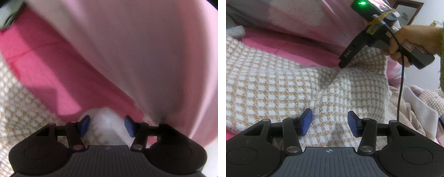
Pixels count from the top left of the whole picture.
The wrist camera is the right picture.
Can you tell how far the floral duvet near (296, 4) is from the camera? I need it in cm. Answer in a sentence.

Relative to the camera, the floral duvet near (296, 4) sits at a depth of 19 cm.

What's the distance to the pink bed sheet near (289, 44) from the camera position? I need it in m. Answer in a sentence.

The camera is separated from the pink bed sheet near (289, 44) by 0.27 m.

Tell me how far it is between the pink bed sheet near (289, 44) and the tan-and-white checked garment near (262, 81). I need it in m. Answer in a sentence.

Measured point to point, the pink bed sheet near (289, 44) and the tan-and-white checked garment near (262, 81) are 0.17 m apart.

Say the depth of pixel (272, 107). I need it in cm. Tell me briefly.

The camera sees pixel (272, 107) at a depth of 11 cm.

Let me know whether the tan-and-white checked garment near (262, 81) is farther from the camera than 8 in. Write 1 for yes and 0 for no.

0

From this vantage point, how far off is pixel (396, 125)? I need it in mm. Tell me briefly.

From the lens, pixel (396, 125) is about 83 mm away.

